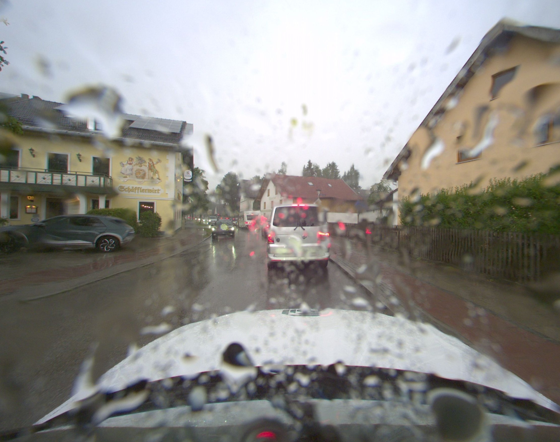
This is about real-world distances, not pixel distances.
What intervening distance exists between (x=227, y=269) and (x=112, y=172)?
1555 cm

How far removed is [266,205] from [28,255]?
37.6 meters

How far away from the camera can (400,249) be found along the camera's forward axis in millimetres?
8968

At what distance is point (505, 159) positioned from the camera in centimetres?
866

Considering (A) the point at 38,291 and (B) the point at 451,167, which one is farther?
(B) the point at 451,167

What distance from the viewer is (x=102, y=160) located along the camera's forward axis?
18032 millimetres

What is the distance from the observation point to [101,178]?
54.8ft

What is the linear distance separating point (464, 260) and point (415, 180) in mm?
7981

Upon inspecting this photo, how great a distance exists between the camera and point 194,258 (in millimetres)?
10081

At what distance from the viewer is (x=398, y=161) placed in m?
13.1

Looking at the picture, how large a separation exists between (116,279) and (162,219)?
1286 centimetres

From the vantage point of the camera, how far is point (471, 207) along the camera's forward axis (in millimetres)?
5789

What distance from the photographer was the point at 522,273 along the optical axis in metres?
4.38

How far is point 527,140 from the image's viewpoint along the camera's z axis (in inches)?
316

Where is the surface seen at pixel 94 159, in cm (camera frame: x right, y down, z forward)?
(-1273, -424, 1789)

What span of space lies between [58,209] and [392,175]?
92.2ft

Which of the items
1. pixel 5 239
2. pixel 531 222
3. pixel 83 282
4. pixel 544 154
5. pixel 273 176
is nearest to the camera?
pixel 531 222

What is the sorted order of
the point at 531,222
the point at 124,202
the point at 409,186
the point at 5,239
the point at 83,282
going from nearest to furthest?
the point at 531,222
the point at 83,282
the point at 5,239
the point at 409,186
the point at 124,202

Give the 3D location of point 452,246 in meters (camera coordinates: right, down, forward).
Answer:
(4.70, 0.68, 6.24)

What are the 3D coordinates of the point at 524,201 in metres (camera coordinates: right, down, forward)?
(4.89, -0.39, 4.47)

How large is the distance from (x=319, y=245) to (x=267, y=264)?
5.00 ft

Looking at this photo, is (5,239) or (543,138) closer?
(543,138)

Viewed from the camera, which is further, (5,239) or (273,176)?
(273,176)
